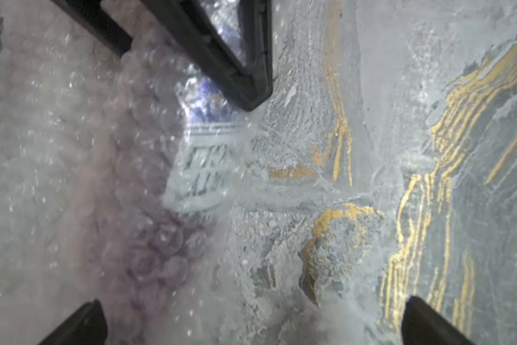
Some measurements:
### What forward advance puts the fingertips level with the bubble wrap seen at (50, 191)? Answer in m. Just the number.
0.080

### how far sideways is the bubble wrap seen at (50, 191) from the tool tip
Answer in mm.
114 left

